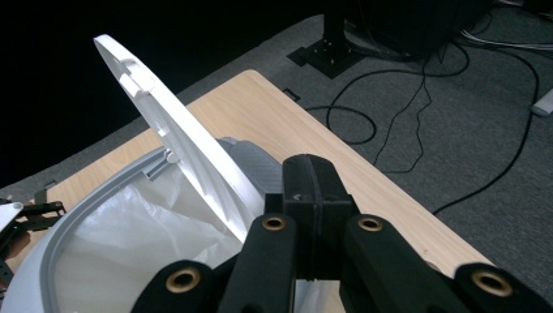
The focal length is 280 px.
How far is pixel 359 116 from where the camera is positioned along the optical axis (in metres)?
1.36

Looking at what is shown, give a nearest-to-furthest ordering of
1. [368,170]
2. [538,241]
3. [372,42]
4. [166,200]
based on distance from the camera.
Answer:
[166,200] → [368,170] → [538,241] → [372,42]

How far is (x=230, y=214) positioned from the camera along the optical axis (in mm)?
222

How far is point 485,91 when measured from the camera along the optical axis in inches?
52.87

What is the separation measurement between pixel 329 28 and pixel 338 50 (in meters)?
0.16

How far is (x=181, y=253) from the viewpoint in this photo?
0.970ft

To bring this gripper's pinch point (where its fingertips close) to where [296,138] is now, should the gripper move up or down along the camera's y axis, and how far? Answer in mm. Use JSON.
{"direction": "up", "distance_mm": 40}

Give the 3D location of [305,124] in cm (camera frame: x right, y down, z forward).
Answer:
(5.8, -6.2, 55.6)

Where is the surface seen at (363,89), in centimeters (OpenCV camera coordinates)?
(44.7, -34.4, 145.3)

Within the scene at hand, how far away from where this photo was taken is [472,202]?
107.3cm

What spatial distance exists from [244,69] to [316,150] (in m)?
1.26

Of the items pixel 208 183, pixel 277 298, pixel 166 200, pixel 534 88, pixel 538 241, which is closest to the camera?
pixel 277 298

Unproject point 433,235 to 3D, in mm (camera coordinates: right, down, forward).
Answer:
(233, 117, 417)

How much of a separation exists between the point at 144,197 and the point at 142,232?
3.6cm

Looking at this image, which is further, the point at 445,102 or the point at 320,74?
the point at 320,74

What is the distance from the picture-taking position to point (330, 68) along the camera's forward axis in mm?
1564

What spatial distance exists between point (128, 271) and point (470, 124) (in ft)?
4.71

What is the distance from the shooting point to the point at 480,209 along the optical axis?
105.7cm

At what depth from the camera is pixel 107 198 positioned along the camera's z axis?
0.24 m

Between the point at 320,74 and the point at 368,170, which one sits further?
the point at 320,74

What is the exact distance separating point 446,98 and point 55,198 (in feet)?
5.01

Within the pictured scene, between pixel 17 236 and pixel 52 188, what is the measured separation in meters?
0.22

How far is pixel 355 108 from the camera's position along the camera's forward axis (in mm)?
1390

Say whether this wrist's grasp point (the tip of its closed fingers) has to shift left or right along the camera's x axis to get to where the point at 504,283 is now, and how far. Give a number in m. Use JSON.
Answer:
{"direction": "right", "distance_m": 0.035}

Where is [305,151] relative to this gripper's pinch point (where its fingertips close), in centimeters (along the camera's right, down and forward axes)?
(4.6, -1.5, 40.9)

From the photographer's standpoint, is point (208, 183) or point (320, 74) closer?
point (208, 183)

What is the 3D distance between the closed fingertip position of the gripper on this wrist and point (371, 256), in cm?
5.6
